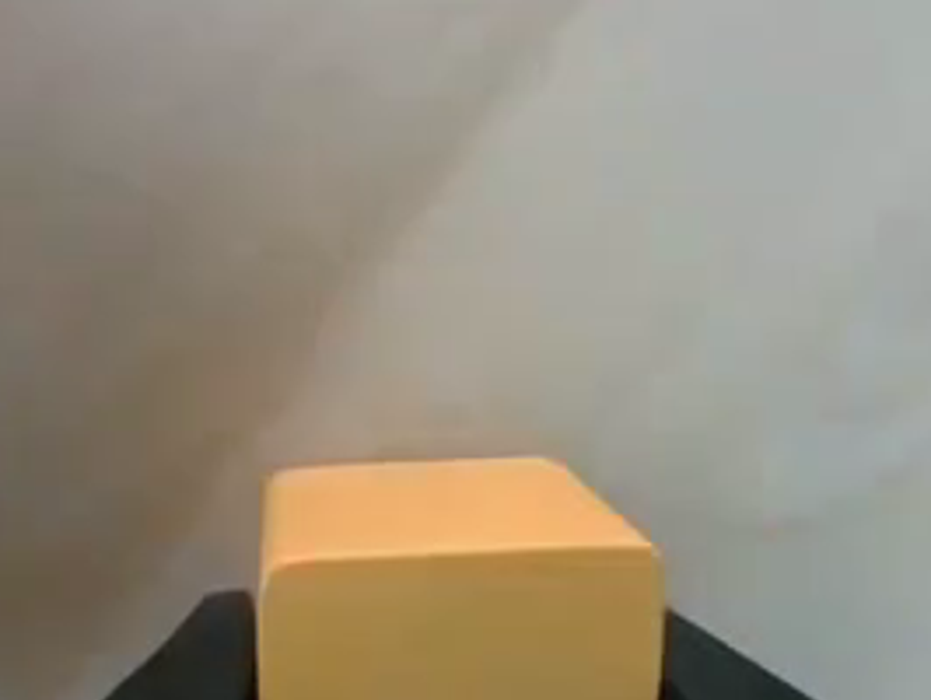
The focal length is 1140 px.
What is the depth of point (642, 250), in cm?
11.8
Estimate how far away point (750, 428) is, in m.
0.124
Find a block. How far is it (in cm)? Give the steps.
Location: (460, 579)
Edge pixels: (260, 691), (656, 691)
Apparent span = 656 - 260 = 396 px
Actual span ≈ 2.9 cm
Depth = focal length * actual span / apparent span = 1140 * 2.9 / 396 = 8.3 cm
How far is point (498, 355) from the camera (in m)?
0.116
